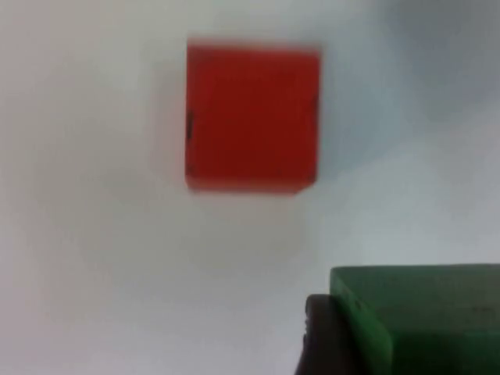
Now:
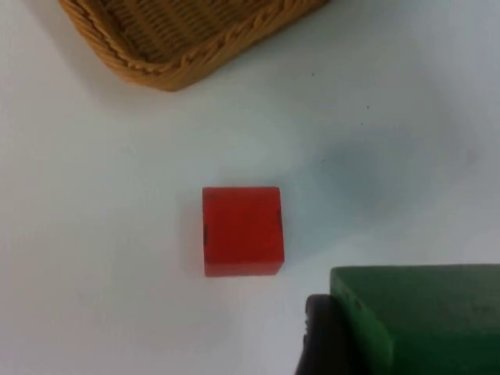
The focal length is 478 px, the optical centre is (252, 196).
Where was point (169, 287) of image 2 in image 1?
[131, 199]
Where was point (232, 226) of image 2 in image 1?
[234, 118]
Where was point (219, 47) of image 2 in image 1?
out of view
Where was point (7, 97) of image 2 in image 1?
out of view
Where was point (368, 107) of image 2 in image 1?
out of view
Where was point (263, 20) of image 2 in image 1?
out of view
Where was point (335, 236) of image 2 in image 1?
[388, 142]
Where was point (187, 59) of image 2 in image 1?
out of view
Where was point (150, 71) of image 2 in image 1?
out of view
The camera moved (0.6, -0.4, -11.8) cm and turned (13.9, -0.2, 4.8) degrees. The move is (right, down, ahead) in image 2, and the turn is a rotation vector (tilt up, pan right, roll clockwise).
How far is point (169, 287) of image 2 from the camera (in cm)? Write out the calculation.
In image 1: (131, 199)
Lens distortion: small
With the camera's turn undone = (131, 199) rotated by (-13.9, 0.2, -4.8) degrees = (134, 328)
Disparity in y = 328 - 287 = 41 px
Pixels from centre = 328 - 196 = 132 px
Depth = (focal length × move down - pixels from centre × move ahead) / disparity = (478 × (-0.4) - 132 × (-11.8)) / 41 = (-191.2 - (-1557.6)) / 41 = 1366.4 / 41 = 33.3 cm
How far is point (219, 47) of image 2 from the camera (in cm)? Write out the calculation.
In image 1: out of view, so can't triangulate
Depth ≈ 31.8 cm
